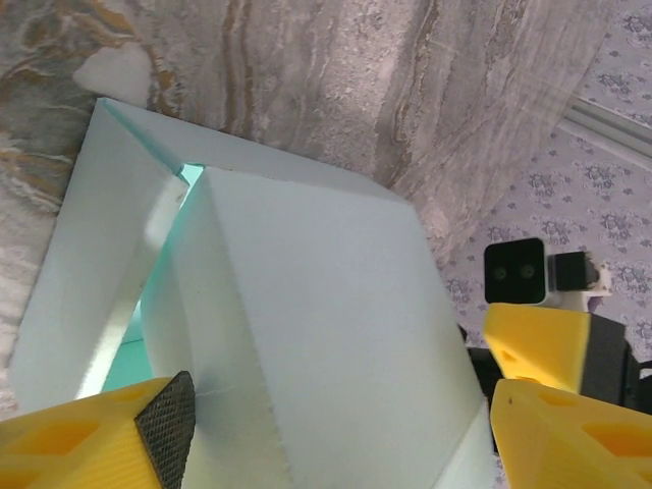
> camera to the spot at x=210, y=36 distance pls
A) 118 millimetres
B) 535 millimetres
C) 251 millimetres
A) 118 millimetres
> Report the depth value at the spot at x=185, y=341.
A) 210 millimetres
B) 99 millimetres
B) 99 millimetres
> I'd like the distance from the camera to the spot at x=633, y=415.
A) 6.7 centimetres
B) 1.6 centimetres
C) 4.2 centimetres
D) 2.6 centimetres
A) 6.7 centimetres
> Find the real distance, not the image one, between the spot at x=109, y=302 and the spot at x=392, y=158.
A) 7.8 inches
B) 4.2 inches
A) 7.8 inches
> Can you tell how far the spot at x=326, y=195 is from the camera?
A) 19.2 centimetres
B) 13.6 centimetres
B) 13.6 centimetres
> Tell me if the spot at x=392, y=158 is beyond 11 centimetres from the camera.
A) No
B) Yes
B) Yes
